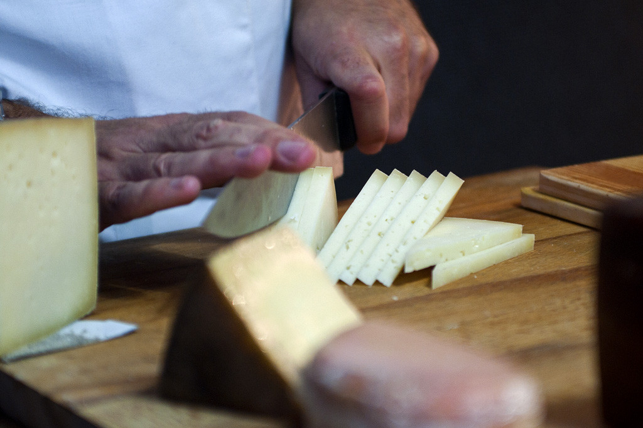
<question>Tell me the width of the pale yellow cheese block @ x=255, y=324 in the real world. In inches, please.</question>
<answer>approx. 2.8 inches</answer>
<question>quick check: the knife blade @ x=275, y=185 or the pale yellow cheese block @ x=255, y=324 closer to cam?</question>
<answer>the pale yellow cheese block</answer>
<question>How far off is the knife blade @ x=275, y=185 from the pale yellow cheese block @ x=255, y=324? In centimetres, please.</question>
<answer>approx. 20.9 centimetres</answer>
